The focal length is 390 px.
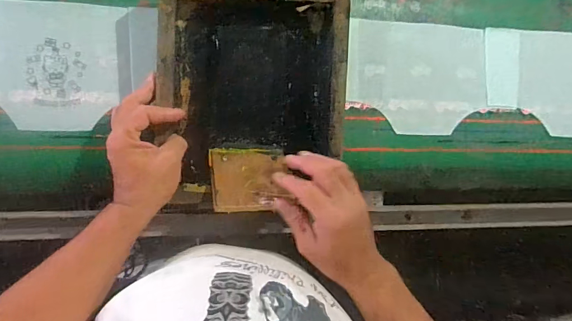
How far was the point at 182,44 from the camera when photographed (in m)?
0.513

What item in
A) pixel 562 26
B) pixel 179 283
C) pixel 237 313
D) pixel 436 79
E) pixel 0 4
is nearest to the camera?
pixel 237 313

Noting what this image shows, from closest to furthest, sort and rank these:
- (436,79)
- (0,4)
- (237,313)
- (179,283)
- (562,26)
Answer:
(237,313)
(179,283)
(0,4)
(436,79)
(562,26)

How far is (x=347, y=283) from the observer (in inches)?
17.98

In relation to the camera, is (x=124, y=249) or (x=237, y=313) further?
(x=124, y=249)

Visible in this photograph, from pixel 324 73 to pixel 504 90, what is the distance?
0.324 m

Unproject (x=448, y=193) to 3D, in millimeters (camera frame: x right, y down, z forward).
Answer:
(280, 60, 740)

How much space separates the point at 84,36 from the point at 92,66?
0.135 ft

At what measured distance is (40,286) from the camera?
365mm

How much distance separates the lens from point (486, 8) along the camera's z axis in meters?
0.669

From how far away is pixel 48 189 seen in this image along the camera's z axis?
0.494 m

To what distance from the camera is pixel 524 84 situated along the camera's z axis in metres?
0.698

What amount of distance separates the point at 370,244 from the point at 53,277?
34.9 cm

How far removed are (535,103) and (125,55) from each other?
65.9 cm

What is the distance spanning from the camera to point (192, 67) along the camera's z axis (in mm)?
520

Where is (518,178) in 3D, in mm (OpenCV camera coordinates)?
(396, 32, 746)

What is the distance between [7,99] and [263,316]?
426 millimetres

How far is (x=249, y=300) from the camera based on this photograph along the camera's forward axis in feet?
1.163

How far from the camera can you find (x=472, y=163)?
69.8 centimetres

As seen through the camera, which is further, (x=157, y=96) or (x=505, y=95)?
(x=505, y=95)

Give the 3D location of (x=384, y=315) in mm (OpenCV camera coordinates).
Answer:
(109, 179, 469)

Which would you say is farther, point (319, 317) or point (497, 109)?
point (497, 109)

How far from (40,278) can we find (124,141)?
16.5 cm
